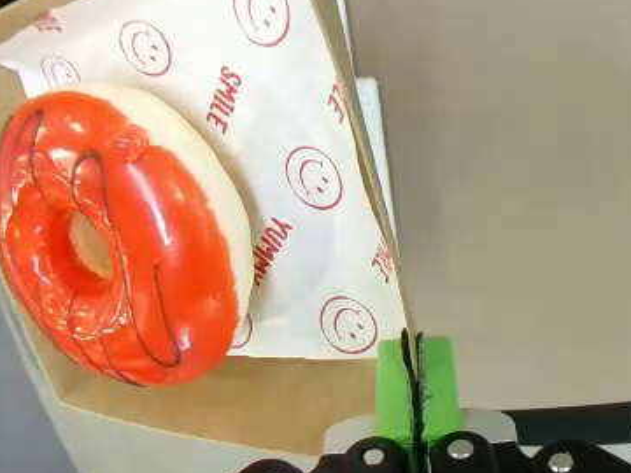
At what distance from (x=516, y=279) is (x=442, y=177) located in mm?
104

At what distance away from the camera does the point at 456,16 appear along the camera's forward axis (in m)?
0.404

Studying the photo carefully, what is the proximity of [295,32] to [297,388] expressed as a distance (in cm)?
10.3

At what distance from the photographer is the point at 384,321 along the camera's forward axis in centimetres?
17.2

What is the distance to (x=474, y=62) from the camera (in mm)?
416

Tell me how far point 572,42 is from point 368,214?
313mm

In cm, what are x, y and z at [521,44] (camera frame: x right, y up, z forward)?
(13.9, 13.0, 40.3)

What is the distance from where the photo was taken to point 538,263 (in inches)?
18.62

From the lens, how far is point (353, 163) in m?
0.153

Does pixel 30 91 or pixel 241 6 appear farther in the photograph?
pixel 30 91

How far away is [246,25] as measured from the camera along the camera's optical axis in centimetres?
14.6

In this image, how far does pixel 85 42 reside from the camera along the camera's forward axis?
0.164m

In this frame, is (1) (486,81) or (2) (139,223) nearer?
(2) (139,223)

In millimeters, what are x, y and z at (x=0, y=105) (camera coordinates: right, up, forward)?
(-101, 40, 184)

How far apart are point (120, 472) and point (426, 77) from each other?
210.6 centimetres

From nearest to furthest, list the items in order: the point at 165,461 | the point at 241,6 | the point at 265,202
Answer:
1. the point at 241,6
2. the point at 265,202
3. the point at 165,461

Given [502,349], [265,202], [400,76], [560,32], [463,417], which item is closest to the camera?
[463,417]

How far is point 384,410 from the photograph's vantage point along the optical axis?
12.3 cm

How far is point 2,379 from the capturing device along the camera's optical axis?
2061mm

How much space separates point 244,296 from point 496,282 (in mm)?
362

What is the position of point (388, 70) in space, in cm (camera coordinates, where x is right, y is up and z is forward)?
(5.0, 11.5, 43.2)

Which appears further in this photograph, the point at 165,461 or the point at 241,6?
the point at 165,461

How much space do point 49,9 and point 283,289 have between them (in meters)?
0.103
